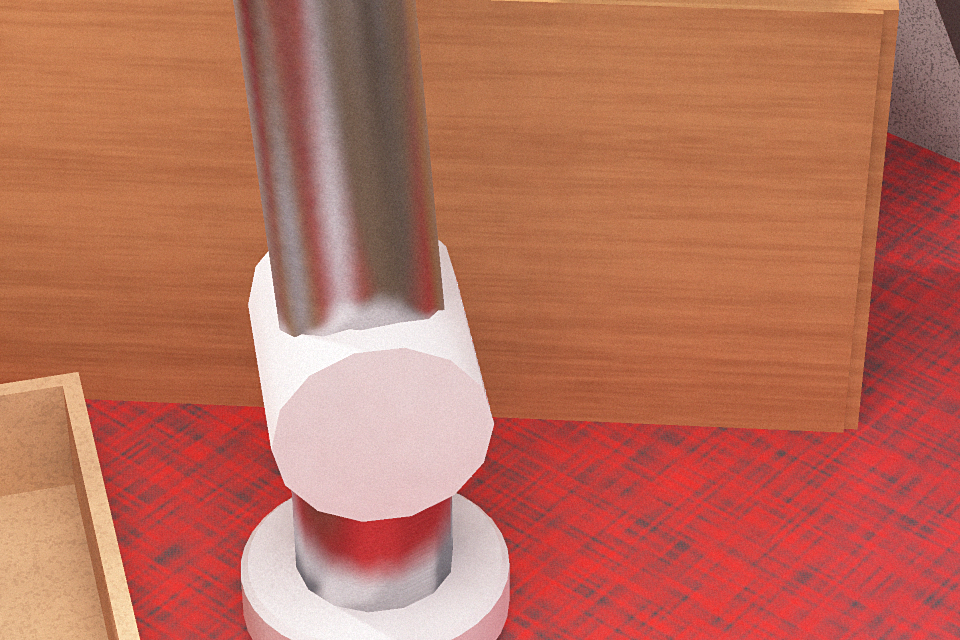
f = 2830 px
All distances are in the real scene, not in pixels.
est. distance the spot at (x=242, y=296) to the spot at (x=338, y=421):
0.3 m
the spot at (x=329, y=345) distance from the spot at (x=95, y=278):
0.3 m
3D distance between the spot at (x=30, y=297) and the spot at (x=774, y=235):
0.4 m
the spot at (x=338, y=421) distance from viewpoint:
1.4 m
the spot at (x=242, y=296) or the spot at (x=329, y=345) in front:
the spot at (x=329, y=345)
